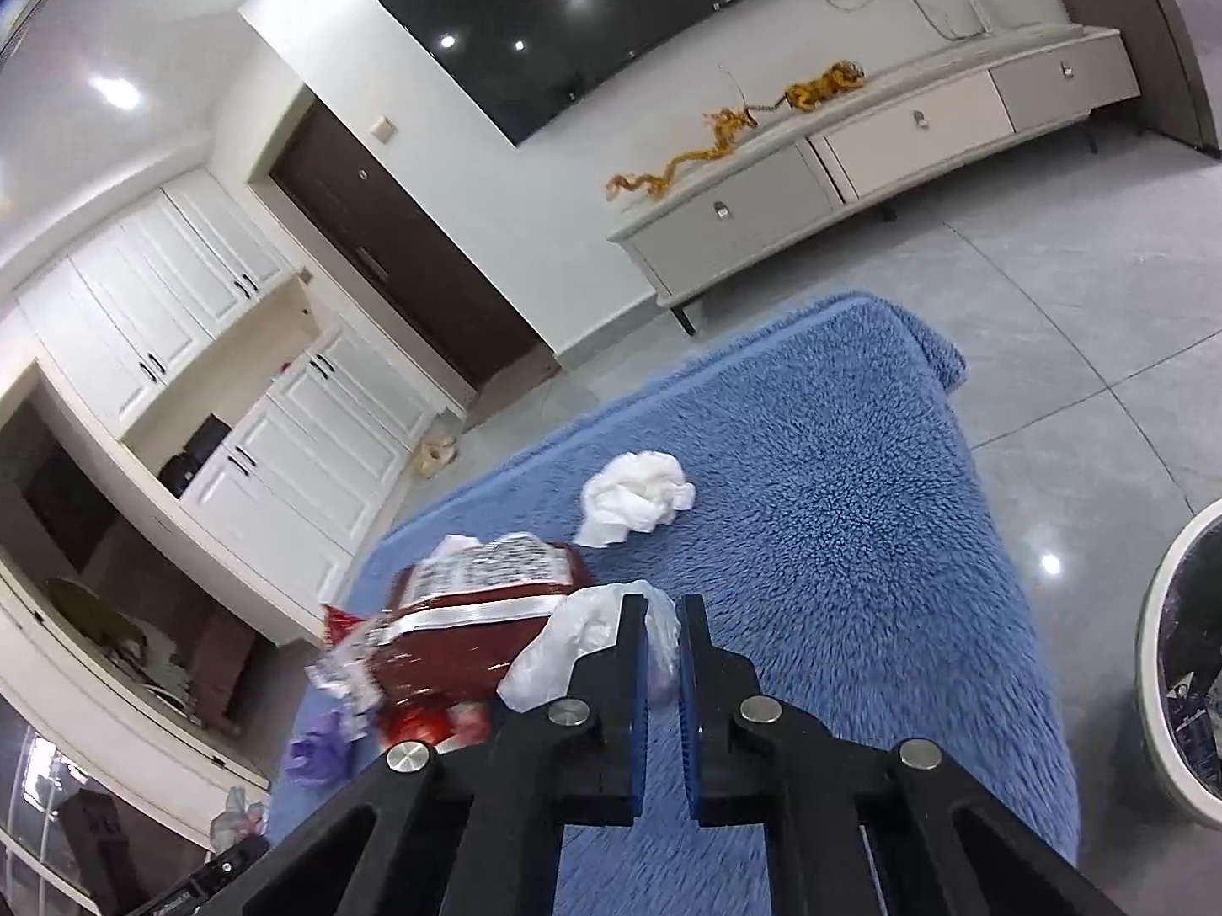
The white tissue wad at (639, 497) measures sixty millimetres across.
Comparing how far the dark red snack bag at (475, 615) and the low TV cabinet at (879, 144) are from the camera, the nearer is the dark red snack bag.
